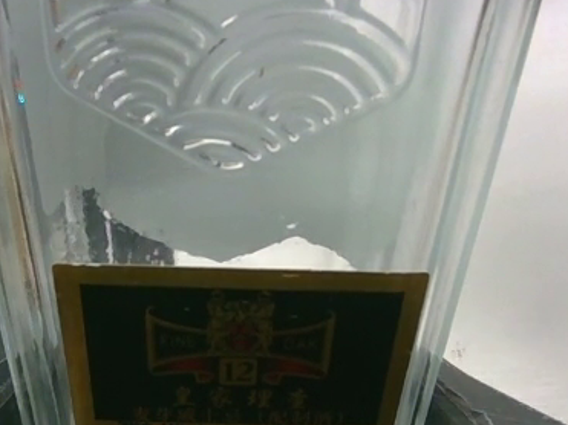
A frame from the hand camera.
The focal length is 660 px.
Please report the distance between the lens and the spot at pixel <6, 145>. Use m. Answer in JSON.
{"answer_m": 0.067}

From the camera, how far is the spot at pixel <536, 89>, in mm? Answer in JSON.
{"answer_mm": 372}

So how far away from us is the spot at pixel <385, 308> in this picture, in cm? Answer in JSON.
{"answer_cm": 7.6}

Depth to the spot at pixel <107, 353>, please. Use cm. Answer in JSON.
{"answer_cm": 7.6}

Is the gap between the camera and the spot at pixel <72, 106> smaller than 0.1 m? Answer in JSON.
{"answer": true}

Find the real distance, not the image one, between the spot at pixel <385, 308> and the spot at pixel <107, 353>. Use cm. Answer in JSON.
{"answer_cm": 3.3}

